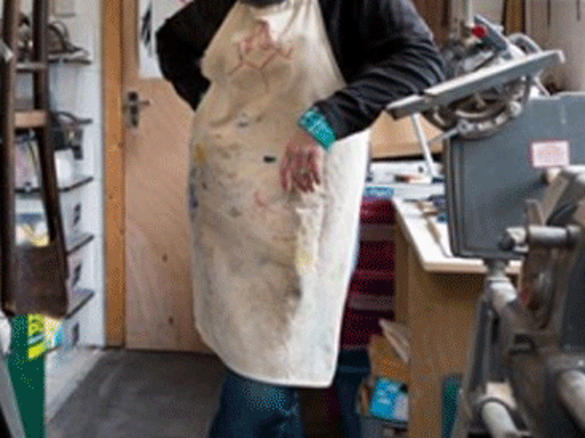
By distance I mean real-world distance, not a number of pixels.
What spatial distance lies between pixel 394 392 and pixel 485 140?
1332 mm

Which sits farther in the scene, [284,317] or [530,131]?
[284,317]

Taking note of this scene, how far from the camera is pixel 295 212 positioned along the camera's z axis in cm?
225

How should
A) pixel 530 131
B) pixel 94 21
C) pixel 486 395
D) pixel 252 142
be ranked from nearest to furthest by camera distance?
pixel 486 395
pixel 530 131
pixel 252 142
pixel 94 21

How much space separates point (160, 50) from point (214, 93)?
248mm

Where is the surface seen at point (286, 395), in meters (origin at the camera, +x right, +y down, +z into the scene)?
(-0.02, 0.39, 2.33)

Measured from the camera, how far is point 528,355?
1224 mm

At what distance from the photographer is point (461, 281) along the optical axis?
101 inches

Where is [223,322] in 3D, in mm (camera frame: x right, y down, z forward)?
(-152, 228, 2326)

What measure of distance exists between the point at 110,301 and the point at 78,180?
2.01 ft

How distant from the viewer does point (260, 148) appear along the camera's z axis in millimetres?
2263

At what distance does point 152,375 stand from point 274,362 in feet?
6.56

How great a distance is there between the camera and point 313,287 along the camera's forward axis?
228cm

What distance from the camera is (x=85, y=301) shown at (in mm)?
4136

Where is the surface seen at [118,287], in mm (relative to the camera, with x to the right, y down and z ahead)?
(-756, 301, 4547)

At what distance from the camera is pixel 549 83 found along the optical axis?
12.6 feet

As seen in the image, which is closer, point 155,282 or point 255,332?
point 255,332

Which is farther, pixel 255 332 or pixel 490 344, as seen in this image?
pixel 255 332

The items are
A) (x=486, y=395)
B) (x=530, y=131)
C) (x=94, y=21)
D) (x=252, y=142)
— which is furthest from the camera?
(x=94, y=21)

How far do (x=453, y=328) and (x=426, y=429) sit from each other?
266 millimetres

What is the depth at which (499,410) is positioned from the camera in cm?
129

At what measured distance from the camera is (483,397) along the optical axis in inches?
53.2

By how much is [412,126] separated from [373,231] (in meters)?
0.64
